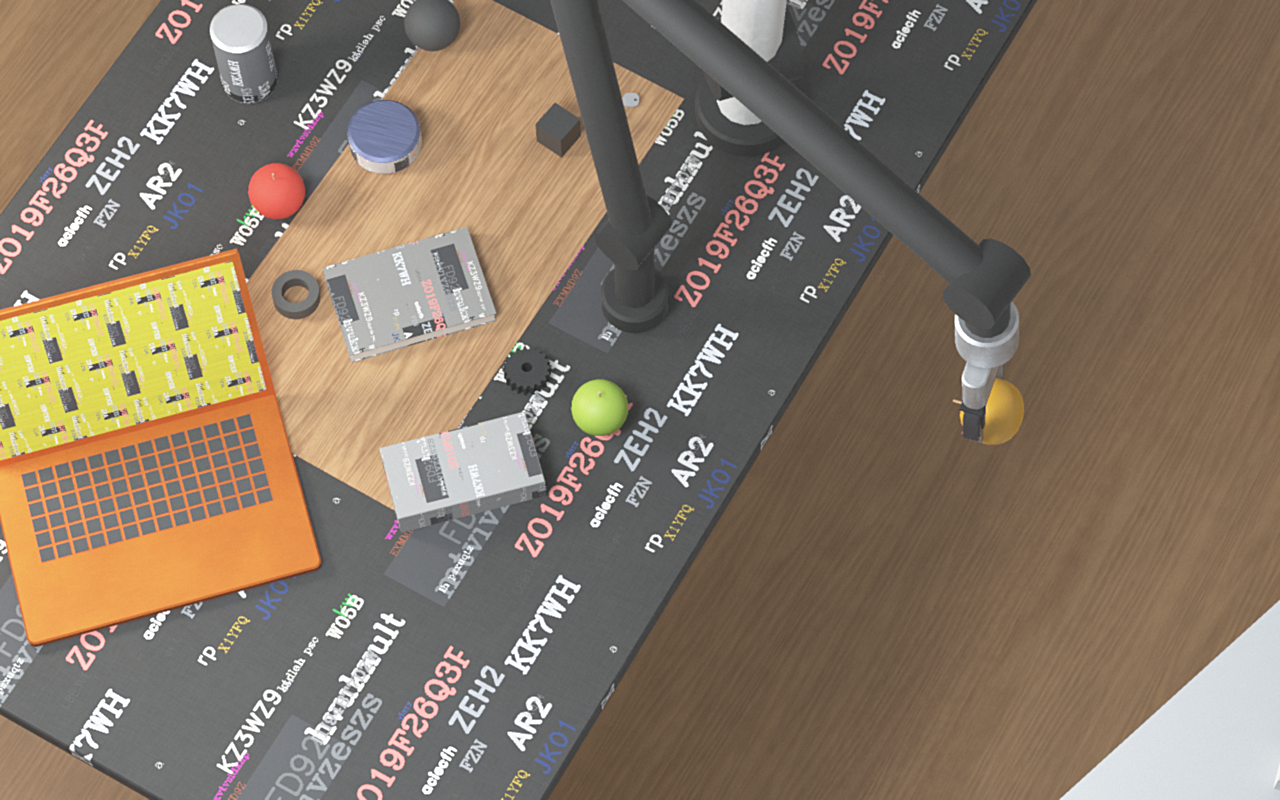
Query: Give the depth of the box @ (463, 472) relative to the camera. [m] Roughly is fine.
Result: 3.6 meters
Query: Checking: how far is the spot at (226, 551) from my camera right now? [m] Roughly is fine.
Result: 3.6 meters
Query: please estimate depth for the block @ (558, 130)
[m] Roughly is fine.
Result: 3.8 meters
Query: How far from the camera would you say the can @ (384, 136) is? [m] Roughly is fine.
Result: 3.8 meters
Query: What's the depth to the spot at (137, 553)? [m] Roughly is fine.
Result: 3.6 meters
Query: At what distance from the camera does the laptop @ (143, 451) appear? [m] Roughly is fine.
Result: 3.6 meters
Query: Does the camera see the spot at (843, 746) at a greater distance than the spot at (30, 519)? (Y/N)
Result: Y
